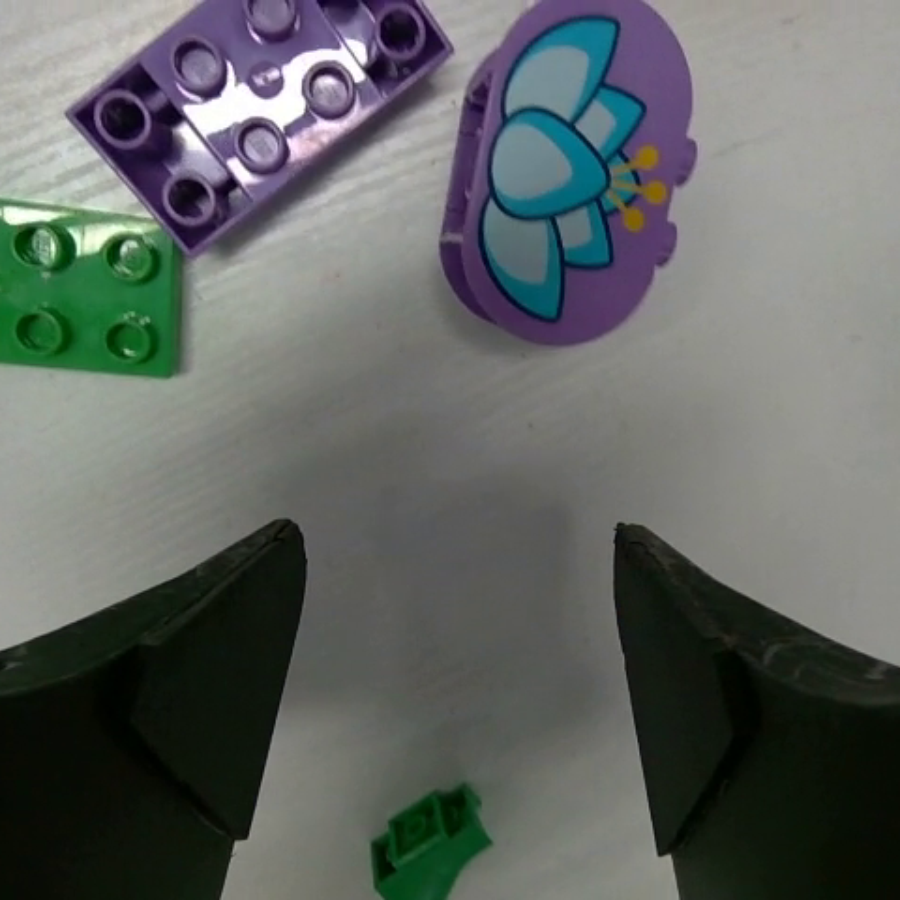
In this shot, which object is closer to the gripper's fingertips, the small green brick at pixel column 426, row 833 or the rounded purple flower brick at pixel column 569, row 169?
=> The rounded purple flower brick.
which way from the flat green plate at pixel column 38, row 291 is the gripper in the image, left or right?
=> Right.
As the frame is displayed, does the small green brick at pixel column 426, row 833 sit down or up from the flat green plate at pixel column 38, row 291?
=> Down.
